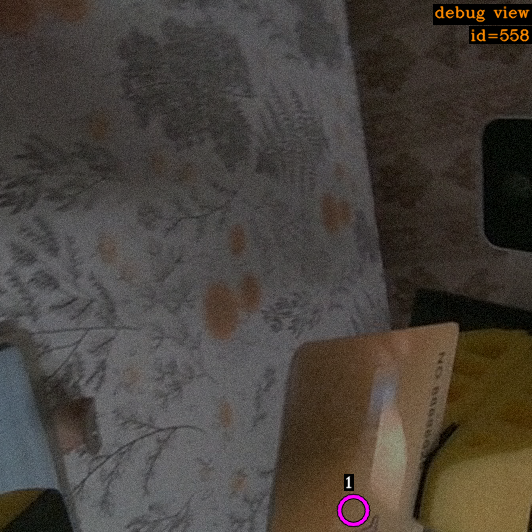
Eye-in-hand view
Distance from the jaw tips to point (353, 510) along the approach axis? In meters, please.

around 0.012 m

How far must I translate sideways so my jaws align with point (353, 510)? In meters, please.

right 0.010 m

